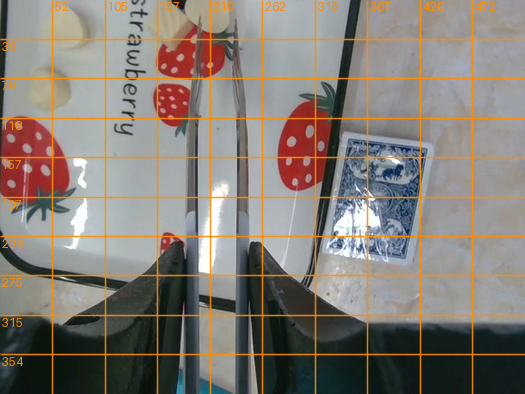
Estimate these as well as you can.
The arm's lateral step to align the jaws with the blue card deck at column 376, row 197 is 0.110 m right.
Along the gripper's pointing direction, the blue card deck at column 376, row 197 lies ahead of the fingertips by 0.083 m.
